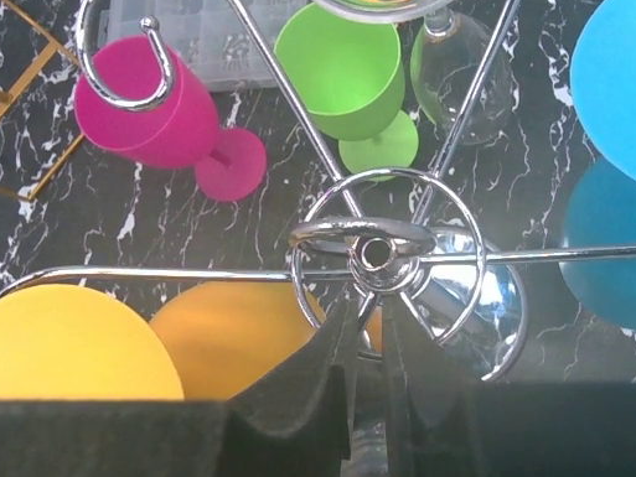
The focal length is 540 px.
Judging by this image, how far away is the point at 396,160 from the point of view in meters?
0.490

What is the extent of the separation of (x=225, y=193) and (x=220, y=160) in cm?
3.3

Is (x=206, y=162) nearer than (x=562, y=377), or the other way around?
(x=562, y=377)

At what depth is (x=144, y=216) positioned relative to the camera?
0.557 metres

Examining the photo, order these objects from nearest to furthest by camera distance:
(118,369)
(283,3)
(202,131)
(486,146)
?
(118,369)
(202,131)
(486,146)
(283,3)

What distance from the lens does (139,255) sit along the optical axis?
55.1 cm

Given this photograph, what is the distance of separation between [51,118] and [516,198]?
49.4cm

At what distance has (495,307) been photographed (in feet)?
1.405

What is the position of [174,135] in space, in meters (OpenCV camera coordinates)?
(-0.098, -0.071, 0.384)

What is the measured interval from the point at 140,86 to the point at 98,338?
317mm

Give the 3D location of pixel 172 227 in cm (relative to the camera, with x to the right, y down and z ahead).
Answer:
(-14.1, -1.1, 54.6)

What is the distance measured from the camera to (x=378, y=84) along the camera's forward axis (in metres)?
0.367

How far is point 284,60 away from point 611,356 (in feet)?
1.122

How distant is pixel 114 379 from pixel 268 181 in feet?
1.263

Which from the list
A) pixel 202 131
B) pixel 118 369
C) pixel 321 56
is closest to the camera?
pixel 118 369

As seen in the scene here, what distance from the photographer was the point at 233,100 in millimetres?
552

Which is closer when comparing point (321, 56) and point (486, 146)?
point (321, 56)

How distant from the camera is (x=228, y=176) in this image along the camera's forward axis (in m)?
0.536

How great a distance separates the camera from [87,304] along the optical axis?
156 mm

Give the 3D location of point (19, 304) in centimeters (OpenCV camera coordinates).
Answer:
(-8.3, 1.8, 15.9)

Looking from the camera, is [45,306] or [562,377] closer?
[45,306]

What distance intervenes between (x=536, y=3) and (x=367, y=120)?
253mm

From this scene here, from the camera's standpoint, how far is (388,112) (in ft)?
1.197
